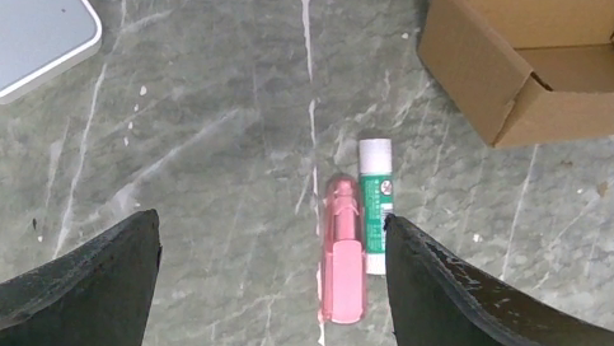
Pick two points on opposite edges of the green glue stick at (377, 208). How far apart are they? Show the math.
Physical size ≈ 8.1 cm
Endpoints: (374, 138), (381, 273)
Size in pixels = √((381 - 374)² + (273 - 138)²) = 135 px
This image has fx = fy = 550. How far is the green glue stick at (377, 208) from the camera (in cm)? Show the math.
Depth = focal length × physical size / size in pixels = 550 × 8.1 / 135 = 33.0 cm
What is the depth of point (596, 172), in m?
0.413
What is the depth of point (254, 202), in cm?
32.5
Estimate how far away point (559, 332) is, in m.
0.072
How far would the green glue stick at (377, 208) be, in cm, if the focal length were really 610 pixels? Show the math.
Depth = focal length × physical size / size in pixels = 610 × 8.1 / 135 = 36.6 cm
